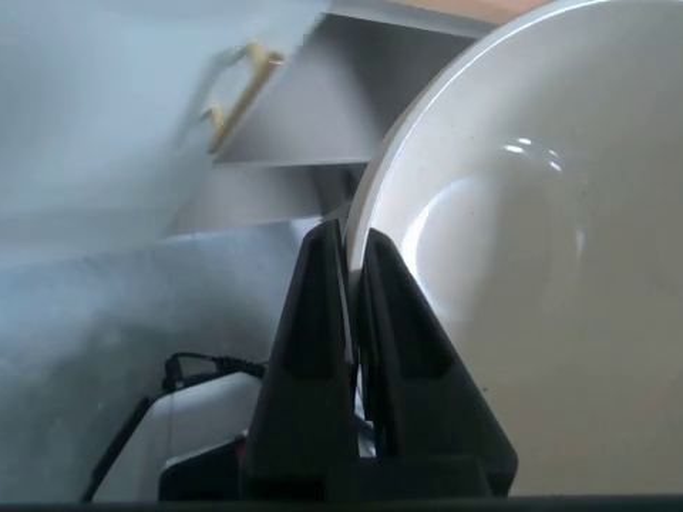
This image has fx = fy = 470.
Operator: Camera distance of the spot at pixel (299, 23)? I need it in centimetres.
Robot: 28.7 cm
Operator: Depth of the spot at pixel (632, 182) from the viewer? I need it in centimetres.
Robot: 16.7 cm
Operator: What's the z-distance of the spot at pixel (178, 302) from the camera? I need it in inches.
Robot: 35.5 in
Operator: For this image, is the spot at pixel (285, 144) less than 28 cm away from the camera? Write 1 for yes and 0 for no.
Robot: 0
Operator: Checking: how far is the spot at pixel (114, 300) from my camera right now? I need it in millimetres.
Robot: 835 mm
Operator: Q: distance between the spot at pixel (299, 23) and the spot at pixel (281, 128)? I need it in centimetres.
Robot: 38.5 cm
